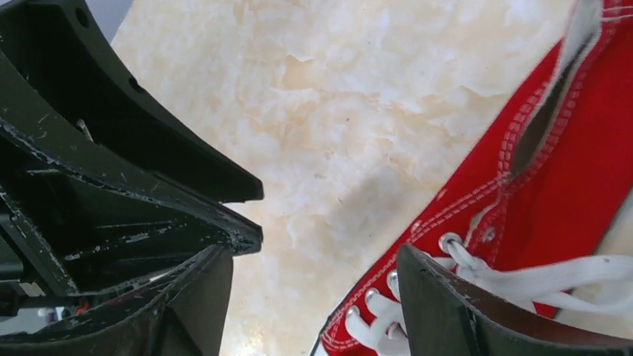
Relative to the gripper, the white shoelace is on the right.
The red canvas shoe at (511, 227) lies to the gripper's right.
Along where the gripper points, the separation between its tips and the red canvas shoe is 2 centimeters.
